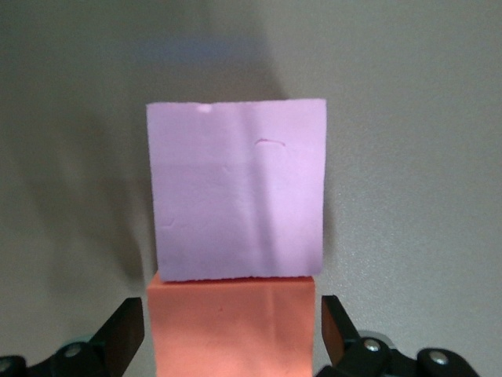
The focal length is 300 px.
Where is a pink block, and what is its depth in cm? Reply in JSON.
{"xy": [238, 168], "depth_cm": 10.4}
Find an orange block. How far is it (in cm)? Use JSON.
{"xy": [232, 327], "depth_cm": 11.2}
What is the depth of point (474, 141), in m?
0.16
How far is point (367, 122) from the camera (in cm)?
15.7
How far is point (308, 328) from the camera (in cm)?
11.3
